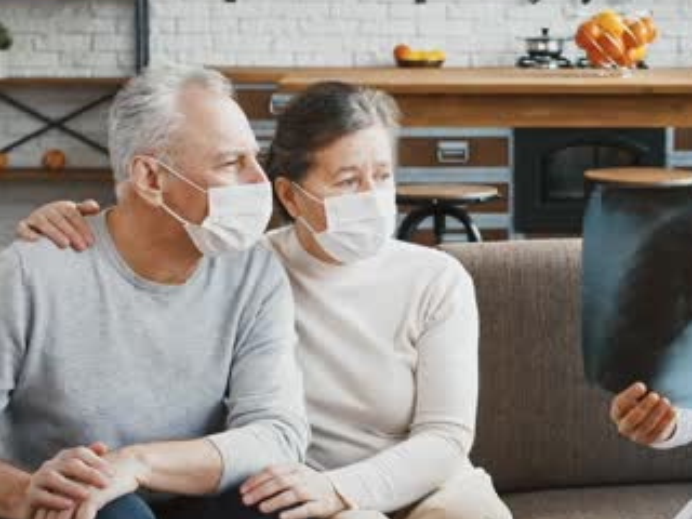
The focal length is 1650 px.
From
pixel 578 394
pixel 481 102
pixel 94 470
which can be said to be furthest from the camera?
pixel 481 102

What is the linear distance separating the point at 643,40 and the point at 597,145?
427 mm

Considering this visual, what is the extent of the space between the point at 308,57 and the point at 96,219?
520 cm

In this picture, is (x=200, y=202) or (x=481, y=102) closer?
(x=200, y=202)

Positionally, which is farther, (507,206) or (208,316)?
(507,206)

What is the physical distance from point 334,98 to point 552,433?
0.71 meters

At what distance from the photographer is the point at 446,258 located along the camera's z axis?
2469mm

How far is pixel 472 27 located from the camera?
7.45 metres

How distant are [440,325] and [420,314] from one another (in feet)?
0.12

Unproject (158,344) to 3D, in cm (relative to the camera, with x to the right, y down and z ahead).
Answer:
(-25, 12, 228)

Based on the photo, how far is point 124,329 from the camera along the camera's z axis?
7.45 ft

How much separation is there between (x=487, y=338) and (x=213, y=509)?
70 centimetres

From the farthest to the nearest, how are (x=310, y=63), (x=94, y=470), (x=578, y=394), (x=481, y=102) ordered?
(x=310, y=63) > (x=481, y=102) > (x=578, y=394) > (x=94, y=470)

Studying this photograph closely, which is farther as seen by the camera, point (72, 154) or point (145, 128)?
point (72, 154)

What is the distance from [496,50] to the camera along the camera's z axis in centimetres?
747

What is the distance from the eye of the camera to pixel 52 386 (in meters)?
2.26

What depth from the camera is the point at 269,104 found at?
6702 mm

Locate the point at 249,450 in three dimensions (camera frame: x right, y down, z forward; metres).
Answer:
(-0.13, 0.25, 2.18)

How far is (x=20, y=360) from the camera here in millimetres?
2261

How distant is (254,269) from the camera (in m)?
2.36

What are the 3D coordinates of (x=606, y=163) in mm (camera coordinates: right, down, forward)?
(987, -366, 6227)

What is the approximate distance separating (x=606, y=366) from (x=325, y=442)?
1.63 feet

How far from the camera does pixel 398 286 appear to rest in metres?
2.42
